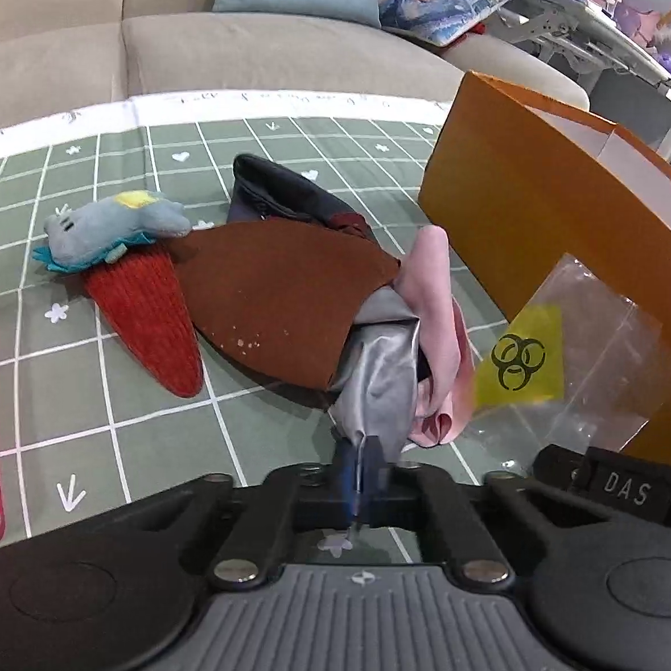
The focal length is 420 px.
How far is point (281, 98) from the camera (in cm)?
41.2
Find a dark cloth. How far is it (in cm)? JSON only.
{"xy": [276, 291], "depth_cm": 20.0}
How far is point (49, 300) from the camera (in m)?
0.185
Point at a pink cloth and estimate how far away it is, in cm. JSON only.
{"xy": [444, 411], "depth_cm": 17.8}
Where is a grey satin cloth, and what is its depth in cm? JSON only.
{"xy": [377, 367], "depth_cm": 15.9}
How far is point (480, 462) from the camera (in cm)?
19.0
